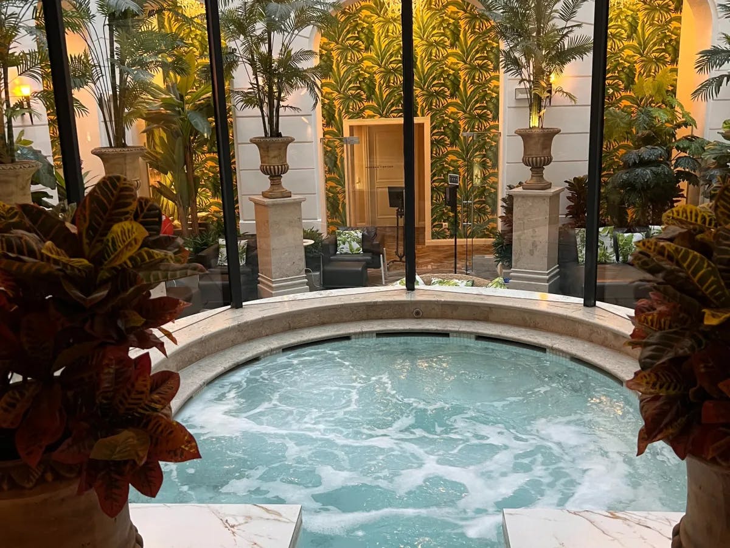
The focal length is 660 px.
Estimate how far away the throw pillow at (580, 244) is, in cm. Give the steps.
Opposite edges: (580, 228), (580, 264)
True span: about 32.1 cm
Apparent span = 264 - 228 = 36 px
Distance from the camera = focal length * true span / apparent span = 660 * 32.1 / 36 = 588.5 cm
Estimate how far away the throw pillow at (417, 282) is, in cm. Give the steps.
Opposite edges: (390, 285), (425, 285)
True span: about 35.4 cm
Apparent span = 425 - 390 = 35 px
Distance from the camera = focal length * true span / apparent span = 660 * 35.4 / 35 = 667.5 cm
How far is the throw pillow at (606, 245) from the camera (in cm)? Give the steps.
Opposite edges: (606, 226), (606, 263)
True span: about 32.3 cm
Apparent span = 263 - 226 = 37 px
Distance from the camera = focal length * true span / apparent span = 660 * 32.3 / 37 = 576.2 cm
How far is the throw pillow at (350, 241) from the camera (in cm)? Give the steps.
Opposite edges: (336, 241), (362, 241)
True span: about 25.4 cm
Apparent span = 362 - 336 = 26 px
Distance from the camera = focal length * true span / apparent span = 660 * 25.4 / 26 = 644.8 cm
